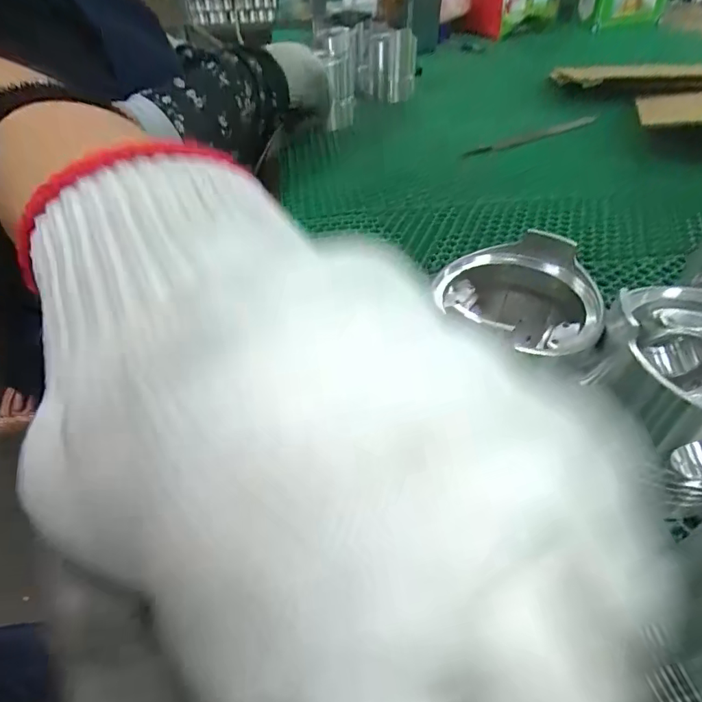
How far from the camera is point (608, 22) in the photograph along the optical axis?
1058 mm

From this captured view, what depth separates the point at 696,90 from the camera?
2.047 feet

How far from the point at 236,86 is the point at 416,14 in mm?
693

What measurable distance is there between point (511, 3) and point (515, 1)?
15 mm

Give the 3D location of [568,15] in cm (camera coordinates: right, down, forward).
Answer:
(53.3, -82.2, 110.5)

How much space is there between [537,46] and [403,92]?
0.480 meters

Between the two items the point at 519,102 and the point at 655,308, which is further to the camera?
the point at 519,102

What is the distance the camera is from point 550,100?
0.691 metres

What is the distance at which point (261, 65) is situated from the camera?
0.436 m

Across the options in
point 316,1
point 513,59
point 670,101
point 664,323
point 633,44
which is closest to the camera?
point 664,323

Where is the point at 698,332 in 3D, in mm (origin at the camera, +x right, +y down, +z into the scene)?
(173, -9, 224)

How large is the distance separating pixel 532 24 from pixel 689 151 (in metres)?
0.768

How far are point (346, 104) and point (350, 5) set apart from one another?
0.865 meters

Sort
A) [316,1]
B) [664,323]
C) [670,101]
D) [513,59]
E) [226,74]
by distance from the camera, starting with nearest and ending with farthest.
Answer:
1. [664,323]
2. [226,74]
3. [670,101]
4. [513,59]
5. [316,1]

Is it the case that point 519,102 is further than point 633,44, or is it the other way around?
point 633,44

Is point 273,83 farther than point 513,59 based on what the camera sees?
No

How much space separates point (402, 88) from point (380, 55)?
2.18 inches

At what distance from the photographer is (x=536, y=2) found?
3.346 ft

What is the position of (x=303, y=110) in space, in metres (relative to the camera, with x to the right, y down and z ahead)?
(-0.056, -0.281, 0.528)

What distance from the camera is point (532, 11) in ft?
3.373

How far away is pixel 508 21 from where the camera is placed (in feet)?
3.326

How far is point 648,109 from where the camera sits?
63.1 centimetres

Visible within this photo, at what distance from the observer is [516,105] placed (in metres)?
0.959
